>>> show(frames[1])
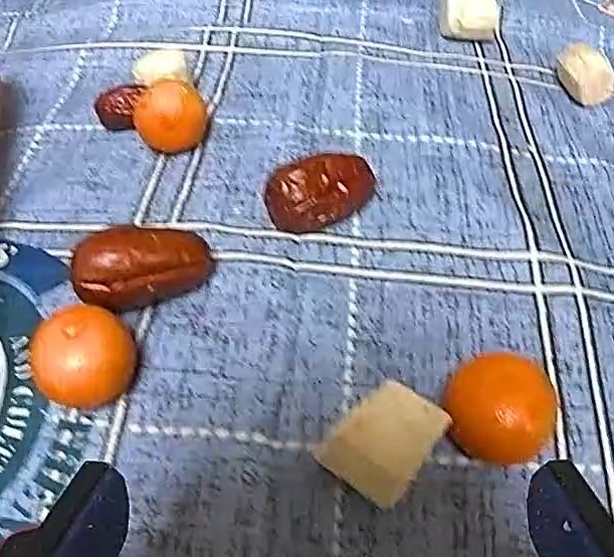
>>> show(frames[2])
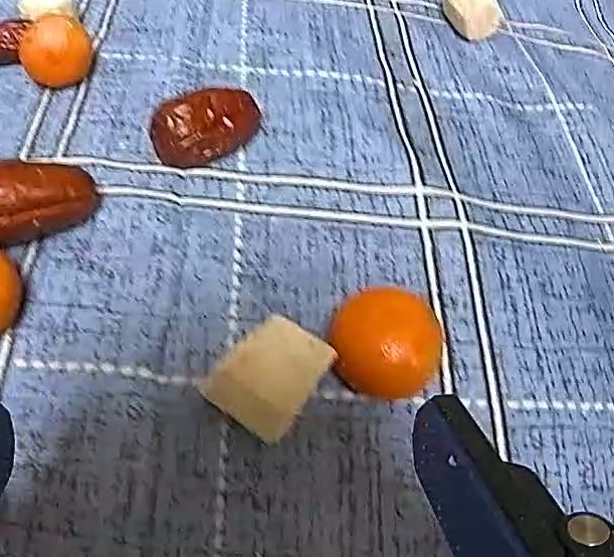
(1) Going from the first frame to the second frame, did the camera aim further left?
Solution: no
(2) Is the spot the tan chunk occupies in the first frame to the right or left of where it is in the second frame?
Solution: right
